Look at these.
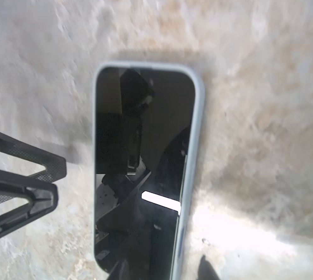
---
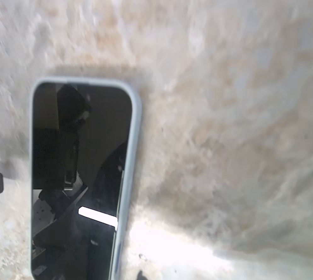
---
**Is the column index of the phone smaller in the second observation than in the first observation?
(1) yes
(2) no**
(1)

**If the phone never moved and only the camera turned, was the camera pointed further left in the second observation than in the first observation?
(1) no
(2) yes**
(1)

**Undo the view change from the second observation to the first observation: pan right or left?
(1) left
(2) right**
(2)

